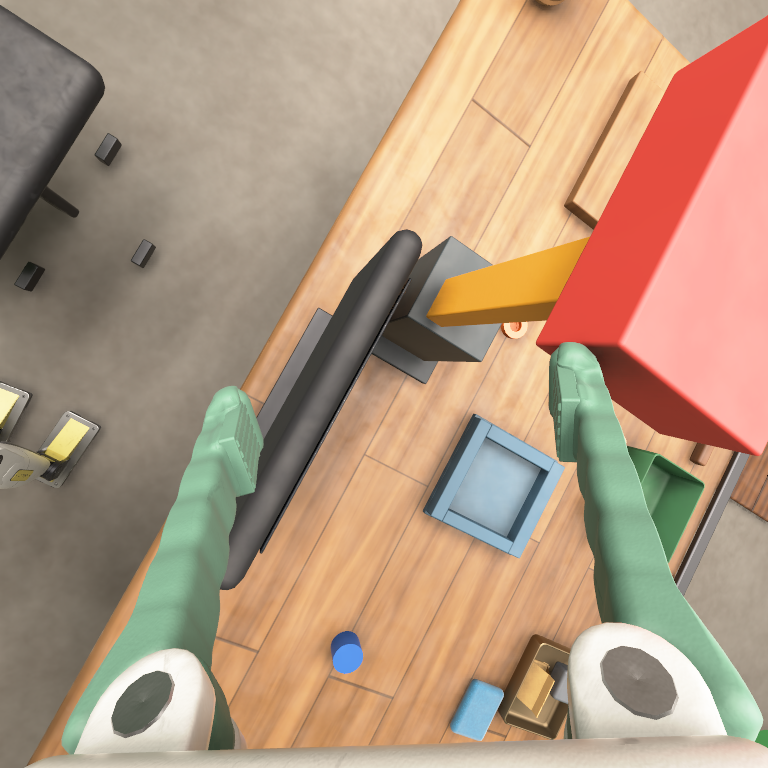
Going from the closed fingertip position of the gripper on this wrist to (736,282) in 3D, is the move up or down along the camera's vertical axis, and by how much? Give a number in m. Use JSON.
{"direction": "up", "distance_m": 0.044}

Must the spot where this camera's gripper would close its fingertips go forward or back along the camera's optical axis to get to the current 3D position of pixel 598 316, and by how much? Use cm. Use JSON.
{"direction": "back", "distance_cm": 2.2}

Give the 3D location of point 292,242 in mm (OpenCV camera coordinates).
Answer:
(-314, -486, 1401)

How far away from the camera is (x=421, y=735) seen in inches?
27.01

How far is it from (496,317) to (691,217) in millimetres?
178

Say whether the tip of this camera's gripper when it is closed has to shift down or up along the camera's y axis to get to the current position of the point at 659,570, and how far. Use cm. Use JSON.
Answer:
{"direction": "down", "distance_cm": 2.9}

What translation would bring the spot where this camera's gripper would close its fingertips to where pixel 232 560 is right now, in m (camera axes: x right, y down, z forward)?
(-0.125, 0.133, 0.146)

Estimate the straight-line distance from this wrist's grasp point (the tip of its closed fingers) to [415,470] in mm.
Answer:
498

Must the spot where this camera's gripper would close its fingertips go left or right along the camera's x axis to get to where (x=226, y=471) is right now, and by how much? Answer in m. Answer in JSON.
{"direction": "left", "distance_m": 0.061}

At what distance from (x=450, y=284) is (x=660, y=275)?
27.2 cm

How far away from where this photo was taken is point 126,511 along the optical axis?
1325 mm

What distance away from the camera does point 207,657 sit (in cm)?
9.1

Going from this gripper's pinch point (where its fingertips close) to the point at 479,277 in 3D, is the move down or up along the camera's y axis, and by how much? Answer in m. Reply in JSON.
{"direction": "up", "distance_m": 0.098}

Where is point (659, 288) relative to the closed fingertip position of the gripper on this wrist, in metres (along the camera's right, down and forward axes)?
(0.090, -0.039, -0.035)

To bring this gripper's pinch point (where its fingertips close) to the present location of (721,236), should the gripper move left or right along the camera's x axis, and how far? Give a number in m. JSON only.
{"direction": "right", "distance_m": 0.117}

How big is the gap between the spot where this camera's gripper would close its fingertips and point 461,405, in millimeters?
506

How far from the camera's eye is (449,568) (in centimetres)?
68.0

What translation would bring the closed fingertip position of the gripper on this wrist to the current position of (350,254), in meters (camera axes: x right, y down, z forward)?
(-0.056, -0.199, 0.431)

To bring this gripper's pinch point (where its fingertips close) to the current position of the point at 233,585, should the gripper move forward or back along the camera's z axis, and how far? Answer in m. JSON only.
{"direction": "forward", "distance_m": 0.151}

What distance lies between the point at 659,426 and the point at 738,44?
0.160 meters
